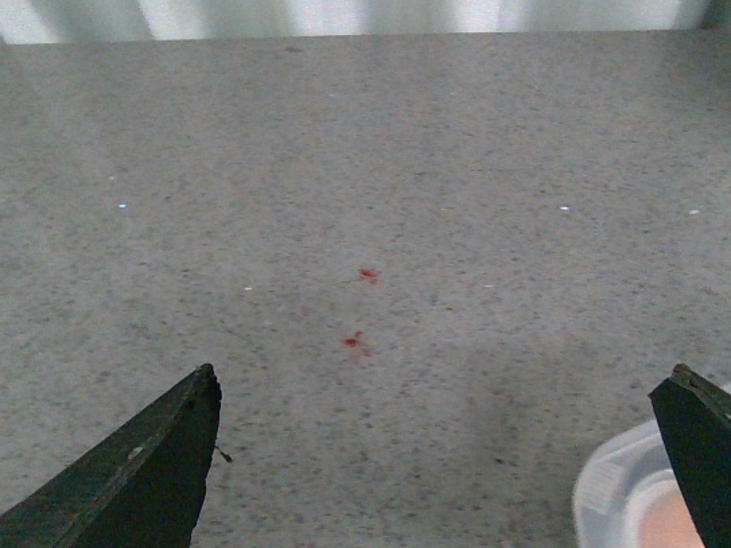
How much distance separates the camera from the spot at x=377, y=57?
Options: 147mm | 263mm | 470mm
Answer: 470mm
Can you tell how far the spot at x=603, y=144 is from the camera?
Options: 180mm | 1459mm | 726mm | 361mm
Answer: 361mm
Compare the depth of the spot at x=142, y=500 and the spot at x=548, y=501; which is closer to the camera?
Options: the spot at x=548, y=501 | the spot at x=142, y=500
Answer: the spot at x=142, y=500
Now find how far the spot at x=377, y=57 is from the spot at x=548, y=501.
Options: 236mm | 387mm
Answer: 387mm
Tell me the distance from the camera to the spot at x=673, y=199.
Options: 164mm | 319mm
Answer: 319mm
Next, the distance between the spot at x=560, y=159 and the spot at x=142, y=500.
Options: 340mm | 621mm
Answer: 340mm
